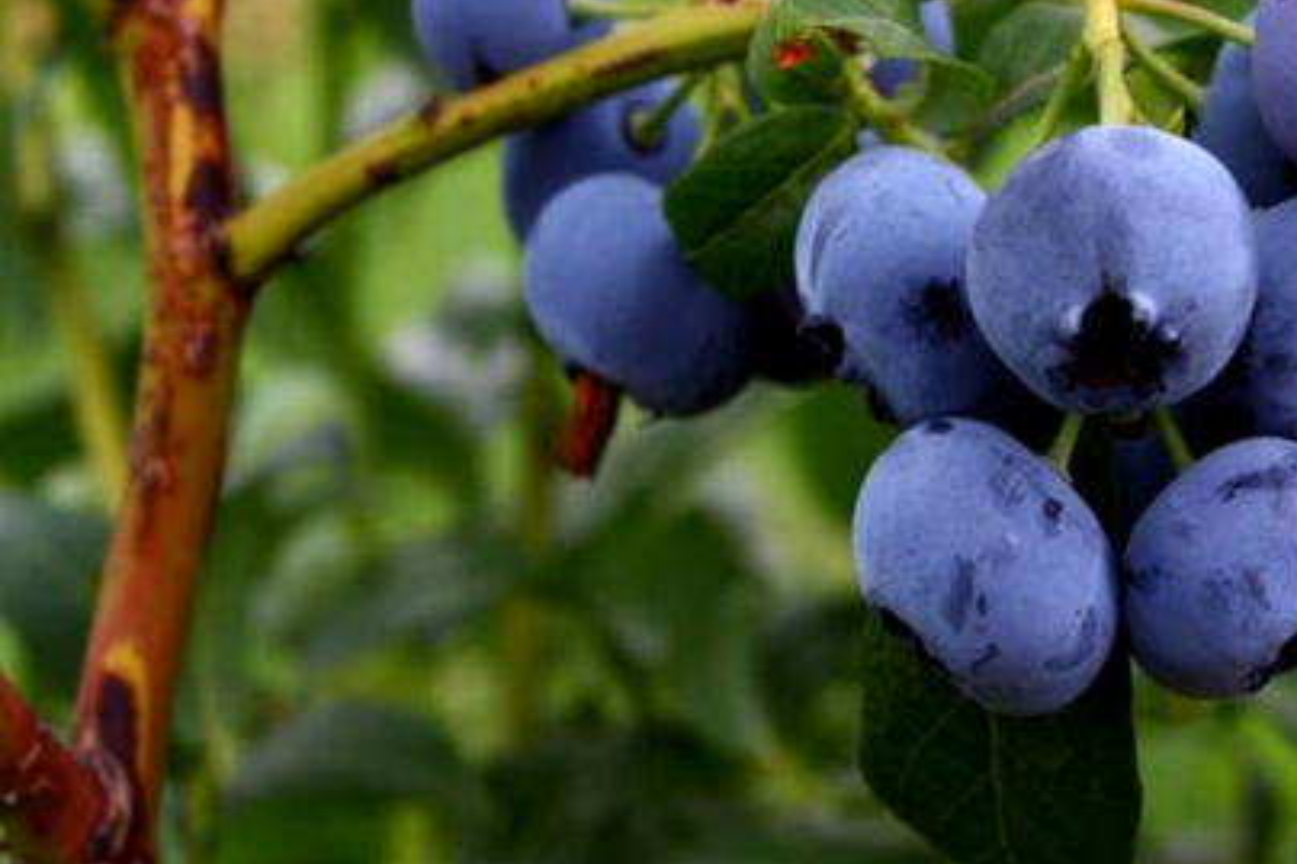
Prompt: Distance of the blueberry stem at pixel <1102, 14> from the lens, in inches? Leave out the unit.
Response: 8.2

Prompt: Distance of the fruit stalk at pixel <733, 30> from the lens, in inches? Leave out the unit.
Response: 8.8

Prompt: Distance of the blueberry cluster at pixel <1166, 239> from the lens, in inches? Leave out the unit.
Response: 7.8

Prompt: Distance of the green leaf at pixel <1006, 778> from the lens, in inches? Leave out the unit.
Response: 8.9

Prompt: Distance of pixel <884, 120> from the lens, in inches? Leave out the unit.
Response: 8.9

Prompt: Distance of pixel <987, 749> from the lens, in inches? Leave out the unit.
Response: 8.9

